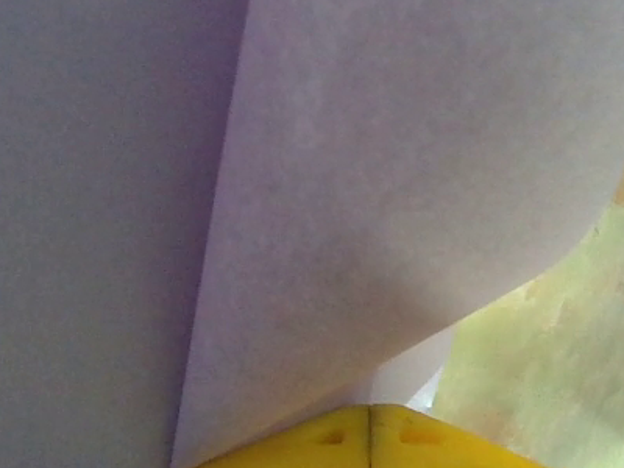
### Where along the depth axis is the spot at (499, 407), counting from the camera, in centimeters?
The depth is 14.6 centimeters.

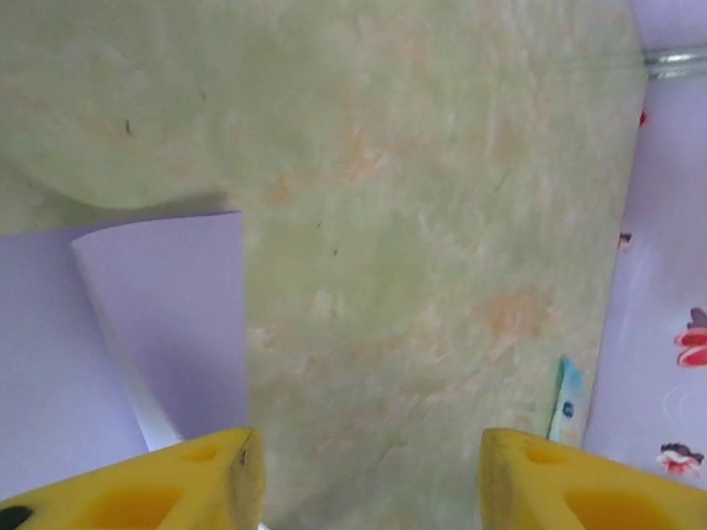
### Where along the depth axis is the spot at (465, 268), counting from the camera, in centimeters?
The depth is 34.9 centimeters.

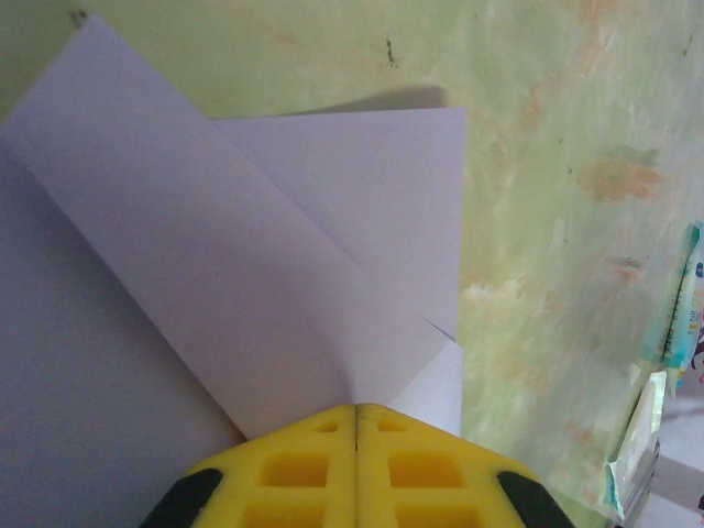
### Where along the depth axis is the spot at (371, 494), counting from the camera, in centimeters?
The depth is 5.8 centimeters.

